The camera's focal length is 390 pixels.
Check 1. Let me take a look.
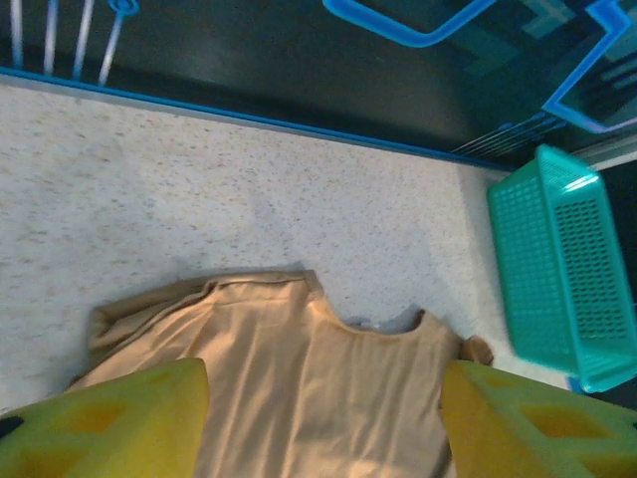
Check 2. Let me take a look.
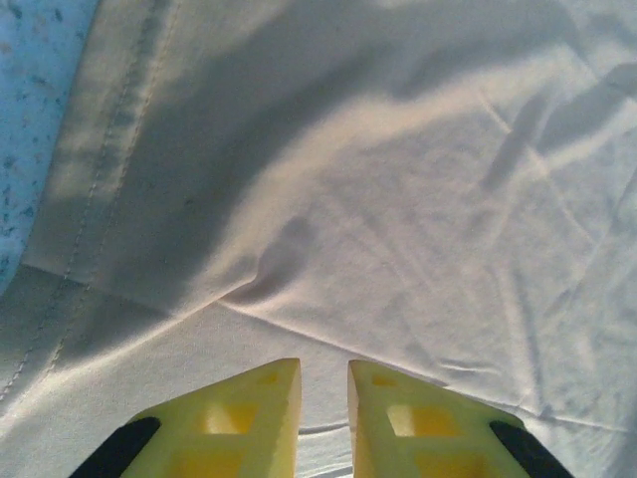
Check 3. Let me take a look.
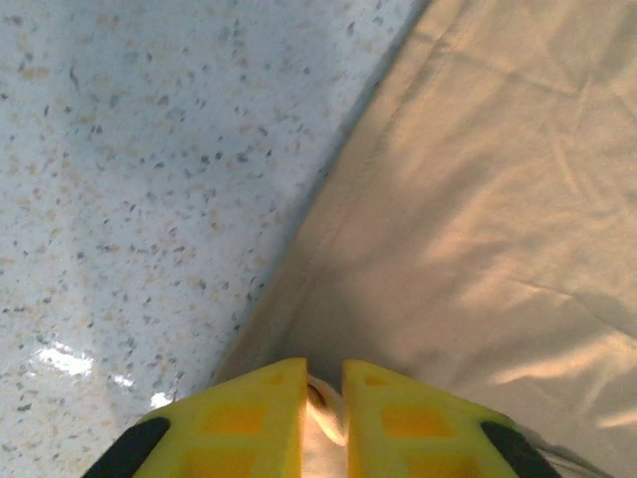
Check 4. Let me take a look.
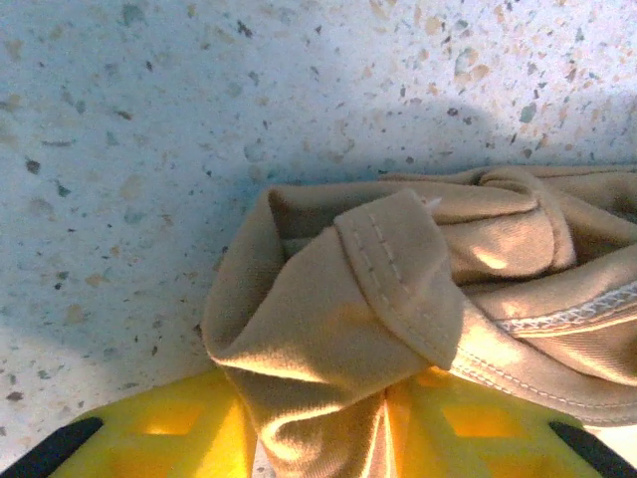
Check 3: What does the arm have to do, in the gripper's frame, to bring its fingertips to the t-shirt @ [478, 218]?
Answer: right by 6.1 centimetres, then up by 1.0 centimetres, then forward by 7.5 centimetres
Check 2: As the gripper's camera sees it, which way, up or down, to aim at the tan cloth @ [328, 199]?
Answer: up
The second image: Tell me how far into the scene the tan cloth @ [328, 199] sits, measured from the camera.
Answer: 13.8 centimetres
